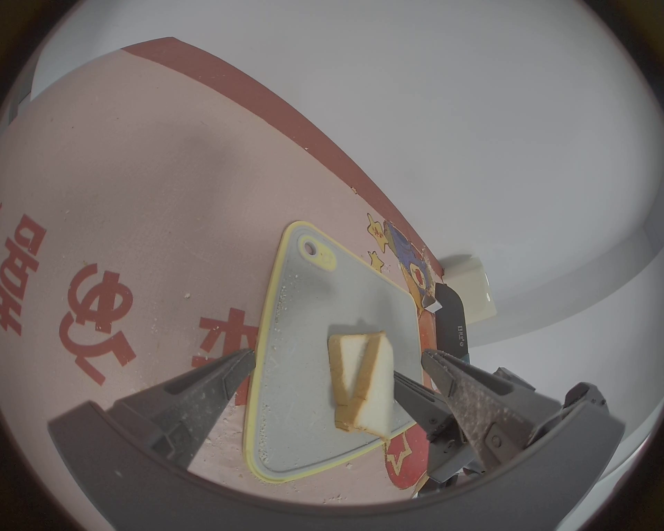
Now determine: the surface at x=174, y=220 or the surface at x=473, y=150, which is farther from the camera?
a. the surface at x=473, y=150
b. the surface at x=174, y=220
a. the surface at x=473, y=150
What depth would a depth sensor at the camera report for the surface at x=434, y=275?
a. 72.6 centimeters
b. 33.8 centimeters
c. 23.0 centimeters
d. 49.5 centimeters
d. 49.5 centimeters
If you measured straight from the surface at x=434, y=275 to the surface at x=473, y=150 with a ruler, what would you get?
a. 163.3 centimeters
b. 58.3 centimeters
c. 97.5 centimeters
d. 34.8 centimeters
d. 34.8 centimeters
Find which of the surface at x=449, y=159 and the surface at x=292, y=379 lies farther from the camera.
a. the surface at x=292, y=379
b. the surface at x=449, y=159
b. the surface at x=449, y=159
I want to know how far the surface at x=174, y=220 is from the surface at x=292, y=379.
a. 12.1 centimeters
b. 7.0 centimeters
a. 12.1 centimeters
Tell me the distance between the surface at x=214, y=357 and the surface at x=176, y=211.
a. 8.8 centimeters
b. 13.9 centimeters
a. 8.8 centimeters
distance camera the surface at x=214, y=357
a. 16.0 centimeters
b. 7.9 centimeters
b. 7.9 centimeters
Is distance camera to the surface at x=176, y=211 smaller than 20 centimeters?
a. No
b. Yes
b. Yes
